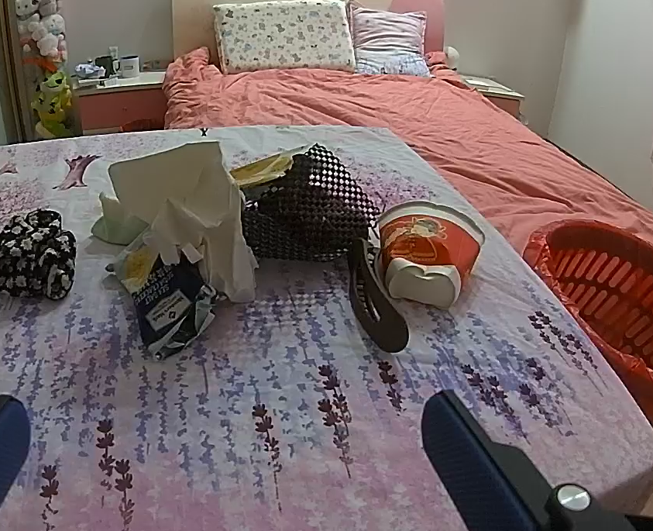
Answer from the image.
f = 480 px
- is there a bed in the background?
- Yes, there is.
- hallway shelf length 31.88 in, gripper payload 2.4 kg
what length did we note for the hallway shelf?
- 31.88 in
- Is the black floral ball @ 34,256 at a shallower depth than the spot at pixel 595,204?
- yes
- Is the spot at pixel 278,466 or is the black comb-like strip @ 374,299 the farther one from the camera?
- the black comb-like strip @ 374,299
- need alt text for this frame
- A gripper's view of a floral-covered table with crumpled wrappers, tissue and a paper cup, in a bedroom.
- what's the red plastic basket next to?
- The table, on its right side.
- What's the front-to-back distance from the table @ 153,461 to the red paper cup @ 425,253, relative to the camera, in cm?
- approx. 13.4 cm
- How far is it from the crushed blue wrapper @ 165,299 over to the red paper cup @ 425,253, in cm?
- approx. 18.5 cm
